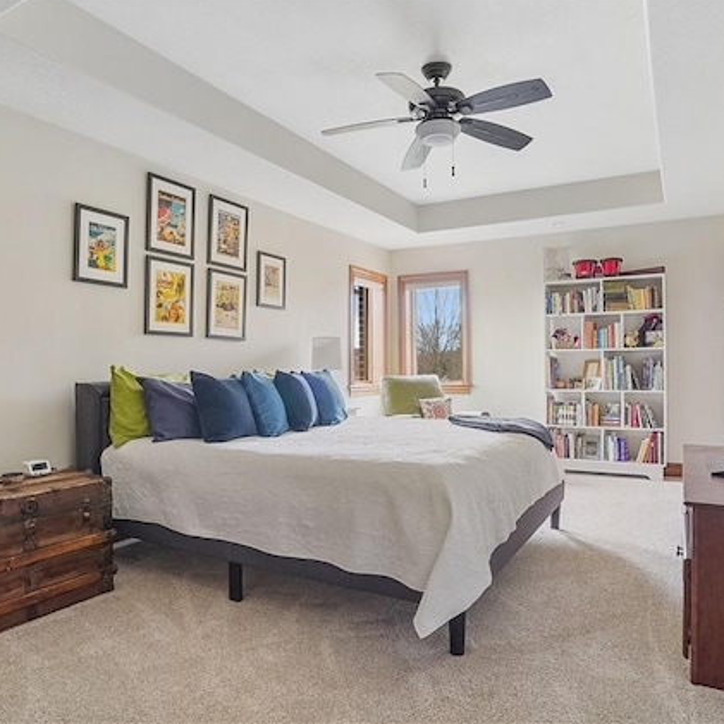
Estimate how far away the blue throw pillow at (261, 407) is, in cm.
351.0
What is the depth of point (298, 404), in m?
3.82
